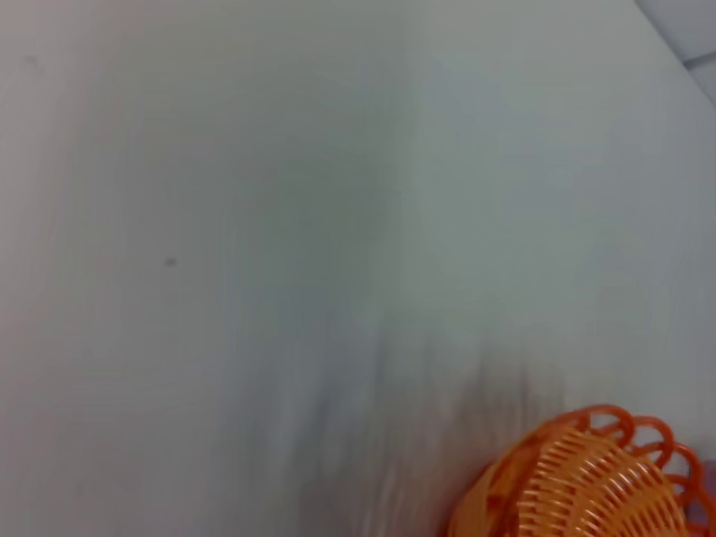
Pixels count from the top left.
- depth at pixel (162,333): 7.0 in
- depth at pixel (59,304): 6.3 in
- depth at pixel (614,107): 15.5 in
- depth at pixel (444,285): 10.2 in
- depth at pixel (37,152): 6.4 in
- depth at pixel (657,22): 17.9 in
